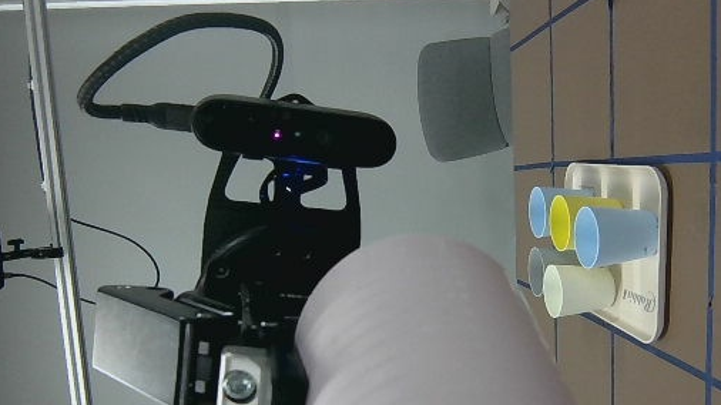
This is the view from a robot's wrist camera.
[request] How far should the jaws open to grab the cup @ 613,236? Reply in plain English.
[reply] The cup @ 613,236 is approximately 66 millimeters in width.
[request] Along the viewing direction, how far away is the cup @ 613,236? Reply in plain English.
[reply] The depth of the cup @ 613,236 is 789 millimeters.
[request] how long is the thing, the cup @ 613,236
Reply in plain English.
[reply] A ruler laid along the cup @ 613,236 would read about 96 millimeters.
